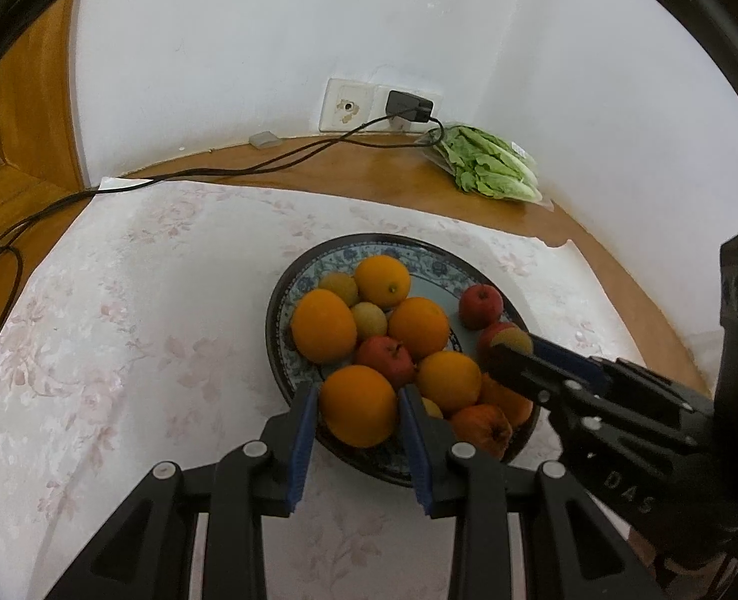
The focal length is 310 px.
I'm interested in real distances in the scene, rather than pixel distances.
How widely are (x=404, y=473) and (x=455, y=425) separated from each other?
0.031m

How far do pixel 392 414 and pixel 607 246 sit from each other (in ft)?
2.119

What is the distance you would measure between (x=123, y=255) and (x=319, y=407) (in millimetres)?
186

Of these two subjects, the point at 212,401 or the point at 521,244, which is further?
the point at 521,244

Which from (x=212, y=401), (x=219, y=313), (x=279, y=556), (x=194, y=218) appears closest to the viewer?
(x=279, y=556)

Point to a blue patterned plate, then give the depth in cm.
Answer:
(418, 253), 23.3 cm

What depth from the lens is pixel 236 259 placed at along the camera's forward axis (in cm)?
20.0

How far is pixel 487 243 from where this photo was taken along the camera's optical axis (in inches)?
12.12

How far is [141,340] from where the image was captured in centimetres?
13.7

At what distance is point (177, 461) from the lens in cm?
10.5

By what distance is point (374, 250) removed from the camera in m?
0.223

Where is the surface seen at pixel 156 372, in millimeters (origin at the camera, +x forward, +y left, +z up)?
(129, 111, -37)

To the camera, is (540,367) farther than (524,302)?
No

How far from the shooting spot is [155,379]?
0.417 ft

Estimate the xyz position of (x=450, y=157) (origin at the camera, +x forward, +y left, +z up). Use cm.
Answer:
(39.9, -11.8, 20.6)

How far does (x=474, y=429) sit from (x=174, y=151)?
400mm

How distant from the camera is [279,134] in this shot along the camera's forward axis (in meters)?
0.372

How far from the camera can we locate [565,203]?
54.0 cm

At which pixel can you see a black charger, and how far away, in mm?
[408, 106], 408 mm
